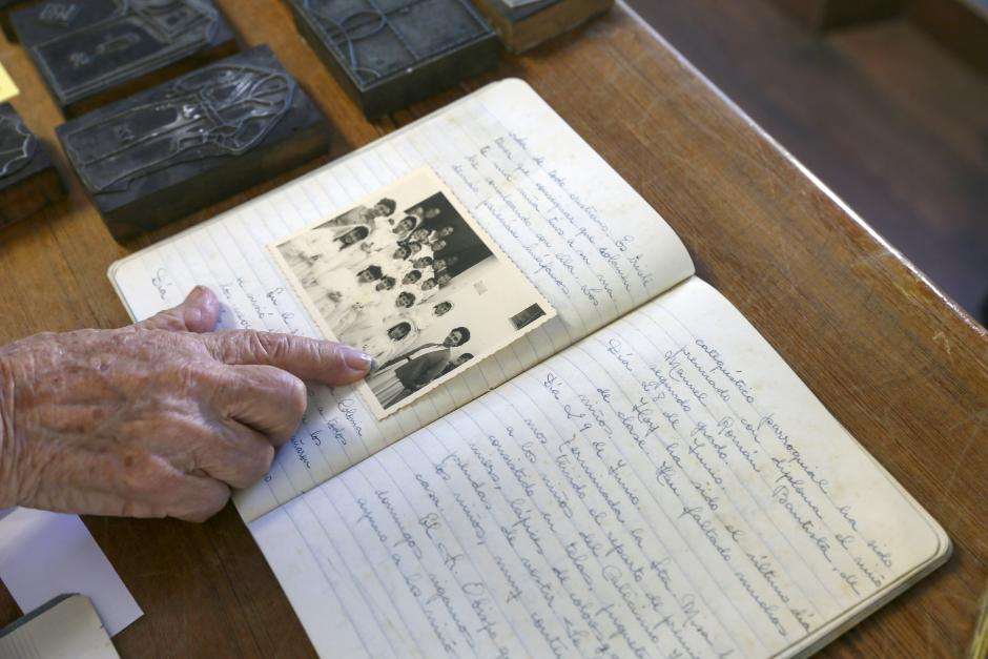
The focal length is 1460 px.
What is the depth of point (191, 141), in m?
0.648
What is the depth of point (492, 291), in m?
0.610
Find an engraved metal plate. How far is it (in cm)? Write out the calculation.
Location: (180, 125)
Endpoints: (73, 163), (293, 83)
Apparent size = √((293 − 73)² + (163 − 83)²) = 234 px
Actual size ≈ 10.5 cm
Distance from the camera = focal length × actual size ÷ apparent size = 1460 × 10.5 ÷ 234 = 65.5 cm
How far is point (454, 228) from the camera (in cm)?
63.0
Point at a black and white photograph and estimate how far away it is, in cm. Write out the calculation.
Location: (410, 287)
Endpoints: (284, 239), (521, 335)
Apparent size = √((521 − 284)² + (335 − 239)²) = 256 px
Actual size ≈ 10.8 cm
Distance from the camera = focal length × actual size ÷ apparent size = 1460 × 10.8 ÷ 256 = 61.6 cm
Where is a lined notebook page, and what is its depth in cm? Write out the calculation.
Location: (497, 189)
Endpoints: (136, 315), (636, 193)
Apparent size = √((636 − 136)² + (315 − 193)²) = 515 px
Actual size ≈ 22.2 cm
Distance from the camera = focal length × actual size ÷ apparent size = 1460 × 22.2 ÷ 515 = 62.9 cm
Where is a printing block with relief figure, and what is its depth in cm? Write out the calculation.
Location: (193, 141)
Endpoints: (80, 179), (311, 101)
Apparent size = √((311 − 80)² + (179 − 101)²) = 244 px
Actual size ≈ 10.9 cm
Distance from the camera = focal length × actual size ÷ apparent size = 1460 × 10.9 ÷ 244 = 65.2 cm
